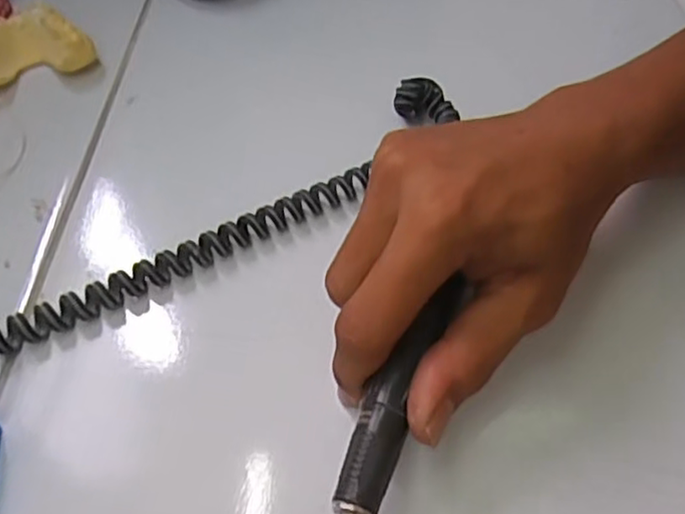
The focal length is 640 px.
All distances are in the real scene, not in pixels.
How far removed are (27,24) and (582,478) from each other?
391 mm

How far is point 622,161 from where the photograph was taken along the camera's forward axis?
10.00 inches

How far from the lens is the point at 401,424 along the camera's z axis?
234 millimetres

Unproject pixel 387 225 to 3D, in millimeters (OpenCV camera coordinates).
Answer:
(17, -12, 239)

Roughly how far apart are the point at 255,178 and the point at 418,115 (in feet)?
1.079

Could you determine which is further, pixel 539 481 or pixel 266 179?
pixel 266 179

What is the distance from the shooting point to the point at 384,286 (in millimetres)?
224

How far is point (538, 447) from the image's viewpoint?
0.257 m

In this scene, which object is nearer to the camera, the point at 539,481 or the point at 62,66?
the point at 539,481

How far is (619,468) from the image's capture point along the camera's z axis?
0.829 ft

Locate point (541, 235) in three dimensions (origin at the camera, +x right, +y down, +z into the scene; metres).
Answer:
(0.074, -0.008, 0.229)

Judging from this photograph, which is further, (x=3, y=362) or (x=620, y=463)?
(x=3, y=362)

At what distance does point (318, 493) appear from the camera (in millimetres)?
252

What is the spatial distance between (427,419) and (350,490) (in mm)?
34

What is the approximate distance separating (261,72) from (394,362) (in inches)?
15.36

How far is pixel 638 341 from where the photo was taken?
28.7 centimetres

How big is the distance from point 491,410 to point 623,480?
2.22 inches

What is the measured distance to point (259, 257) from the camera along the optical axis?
31.6 centimetres

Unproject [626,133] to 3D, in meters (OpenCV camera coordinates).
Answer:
(0.120, -0.052, 0.254)

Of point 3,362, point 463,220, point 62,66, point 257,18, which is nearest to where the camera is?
point 463,220

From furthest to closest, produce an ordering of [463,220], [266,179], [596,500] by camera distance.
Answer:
[266,179] → [596,500] → [463,220]

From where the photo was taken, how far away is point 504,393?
27.0 cm

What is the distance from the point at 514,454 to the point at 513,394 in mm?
24
